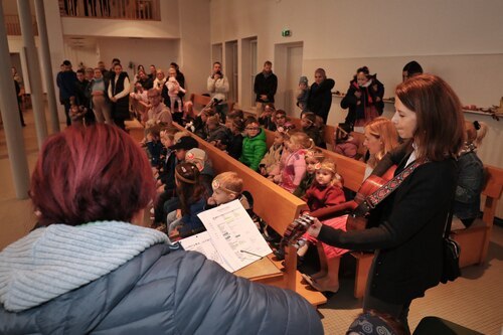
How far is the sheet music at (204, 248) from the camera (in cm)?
187.3
